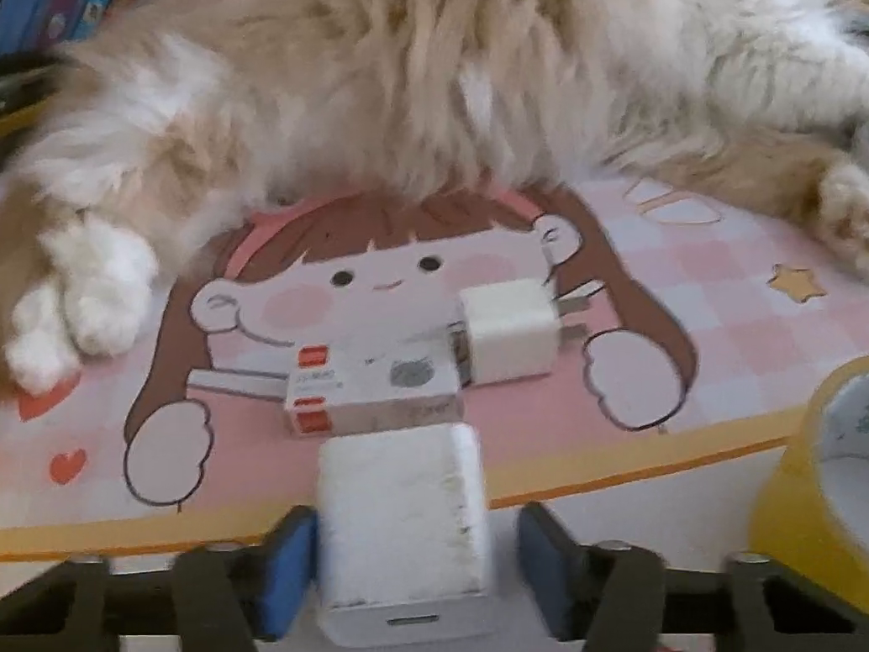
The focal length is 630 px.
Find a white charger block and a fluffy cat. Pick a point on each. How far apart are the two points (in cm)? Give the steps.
White charger block: at (403, 528), depth ≈ 13.4 cm
Fluffy cat: at (660, 46), depth ≈ 25.2 cm
Gap across the image ≈ 21.8 cm
Depth gap = 25.2 − 13.4 = 11.8 cm
Distance = √(gap across the image² + depth gap²) = √(21.8² + 11.8²) = 24.8 cm
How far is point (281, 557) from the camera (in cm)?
10.5
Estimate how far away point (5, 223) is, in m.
0.28
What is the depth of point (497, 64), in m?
0.25
